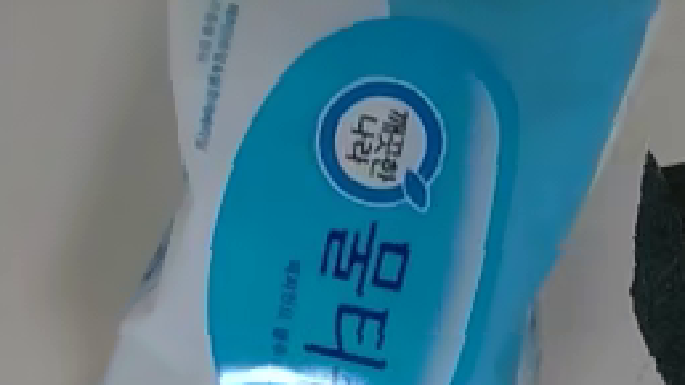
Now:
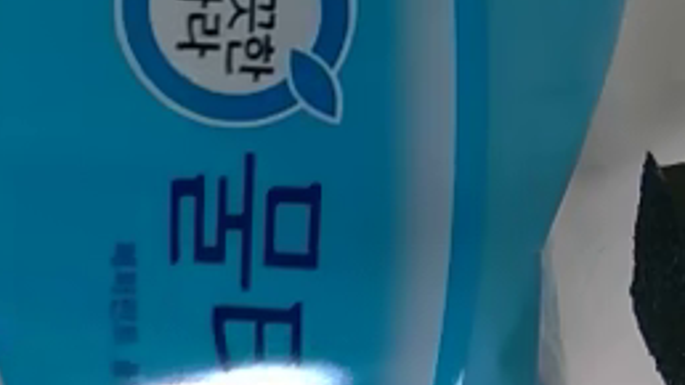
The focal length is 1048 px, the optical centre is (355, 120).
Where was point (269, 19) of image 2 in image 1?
[397, 151]
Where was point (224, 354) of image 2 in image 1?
[339, 333]
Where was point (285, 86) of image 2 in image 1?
[400, 188]
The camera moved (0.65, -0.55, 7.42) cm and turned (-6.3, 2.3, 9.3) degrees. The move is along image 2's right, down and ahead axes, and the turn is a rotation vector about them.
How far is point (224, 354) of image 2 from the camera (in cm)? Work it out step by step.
Match in image 1: (339, 333)
Lens distortion: small
With the camera's turn undone = (339, 333) rotated by (6.3, -2.3, -9.3) degrees = (322, 219)
Parallax in y = 219 - 354 = -135 px
Pixels from centre = 219 - 120 = 99 px
Depth = (focal length × move down - pixels from centre × move ahead) / parallax = (1048 × (-0.55) - 99 × 7.42) / (-135) = (-576.4 - 734.58) / (-135) = -1310.98 / (-135) = 9.7 cm
